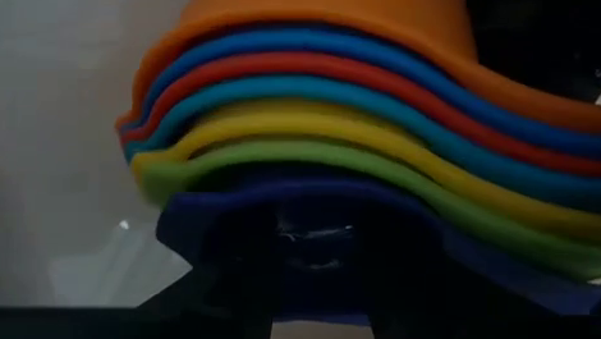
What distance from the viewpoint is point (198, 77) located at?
0.086 meters

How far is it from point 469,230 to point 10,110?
0.130 metres

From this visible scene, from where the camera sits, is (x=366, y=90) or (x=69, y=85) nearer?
(x=366, y=90)

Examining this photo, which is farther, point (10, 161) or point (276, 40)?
point (10, 161)

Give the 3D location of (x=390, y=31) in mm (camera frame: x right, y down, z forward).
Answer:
(18, -27, 82)

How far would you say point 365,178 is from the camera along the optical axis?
0.295 ft

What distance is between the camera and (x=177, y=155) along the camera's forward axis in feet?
0.300

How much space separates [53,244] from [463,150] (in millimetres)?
125

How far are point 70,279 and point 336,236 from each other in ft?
0.308

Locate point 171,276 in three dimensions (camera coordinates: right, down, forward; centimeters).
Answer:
(-4.7, 4.0, 15.2)

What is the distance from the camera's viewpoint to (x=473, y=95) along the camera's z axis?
85 mm

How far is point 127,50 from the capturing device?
0.129 meters

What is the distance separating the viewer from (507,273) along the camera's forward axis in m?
0.099

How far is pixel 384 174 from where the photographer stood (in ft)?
0.292

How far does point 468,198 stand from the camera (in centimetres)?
9.3

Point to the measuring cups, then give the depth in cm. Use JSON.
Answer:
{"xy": [308, 118], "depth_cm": 8.6}

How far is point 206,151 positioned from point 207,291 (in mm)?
36

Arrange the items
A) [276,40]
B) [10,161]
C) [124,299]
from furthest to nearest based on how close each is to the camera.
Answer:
[124,299] → [10,161] → [276,40]
